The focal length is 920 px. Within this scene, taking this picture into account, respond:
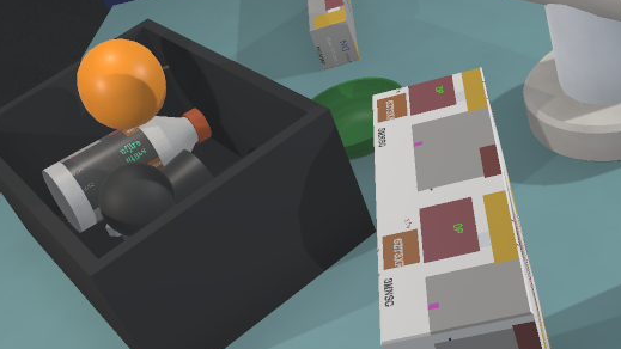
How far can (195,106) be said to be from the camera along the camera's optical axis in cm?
88.4

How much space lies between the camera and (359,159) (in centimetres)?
80.1

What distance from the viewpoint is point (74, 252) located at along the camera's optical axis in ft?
2.016

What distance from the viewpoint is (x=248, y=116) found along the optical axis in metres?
0.771

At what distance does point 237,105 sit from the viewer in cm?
77.8

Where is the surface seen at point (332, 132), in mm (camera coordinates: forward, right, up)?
(659, 15, 30)

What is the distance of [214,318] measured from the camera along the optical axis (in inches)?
25.87

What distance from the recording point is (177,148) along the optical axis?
0.813 m

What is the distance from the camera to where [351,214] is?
69.7 cm

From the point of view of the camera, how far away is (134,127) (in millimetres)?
793
